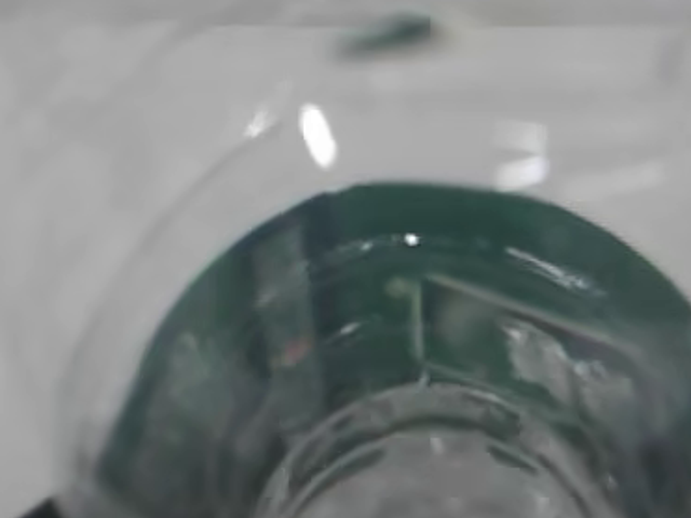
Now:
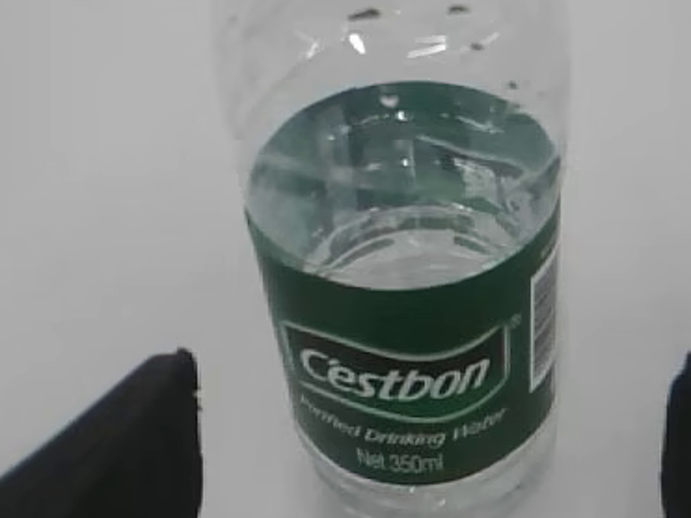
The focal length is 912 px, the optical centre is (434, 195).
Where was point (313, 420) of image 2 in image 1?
out of view
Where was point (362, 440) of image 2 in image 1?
out of view
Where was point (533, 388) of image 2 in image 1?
out of view
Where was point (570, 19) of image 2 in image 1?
[623, 86]
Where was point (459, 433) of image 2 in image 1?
out of view
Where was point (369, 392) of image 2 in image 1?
out of view
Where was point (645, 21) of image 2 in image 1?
out of view
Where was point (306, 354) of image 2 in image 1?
out of view
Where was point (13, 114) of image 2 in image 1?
out of view
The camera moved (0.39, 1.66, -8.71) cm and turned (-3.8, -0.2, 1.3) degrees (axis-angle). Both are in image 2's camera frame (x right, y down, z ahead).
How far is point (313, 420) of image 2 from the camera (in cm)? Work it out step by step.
In image 1: out of view, so can't triangulate
Estimated depth ≈ 18.0 cm
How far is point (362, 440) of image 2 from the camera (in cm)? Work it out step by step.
In image 1: out of view, so can't triangulate
Estimated depth ≈ 17.3 cm
